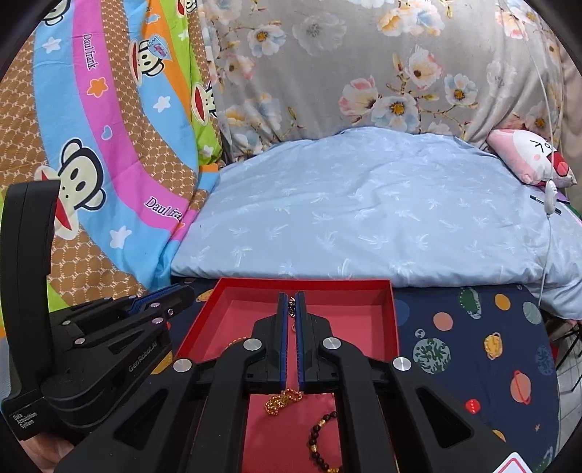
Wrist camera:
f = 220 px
(1) How far into the scene is the spot at pixel (402, 340), counting from the camera? A rough figure will do.
Solution: 24 centimeters
(2) Estimate the true distance between the spot at pixel (323, 127) and the spot at pixel (266, 409). A rough figure will do.
Solution: 103 centimeters
(3) Work out how far the spot at pixel (266, 409) is from the camera's viewpoint. A rough figure will do.
Solution: 20 centimeters
(4) Calculate the distance from the spot at pixel (147, 343) to the spot at pixel (159, 300). A rough figure will do.
Solution: 6 centimeters
(5) From the camera, how far is the spot at pixel (147, 343)? A rough figure will do.
Solution: 8 centimeters
(6) how about the spot at pixel (323, 127), is it farther than 60 centimeters from the camera
Solution: Yes
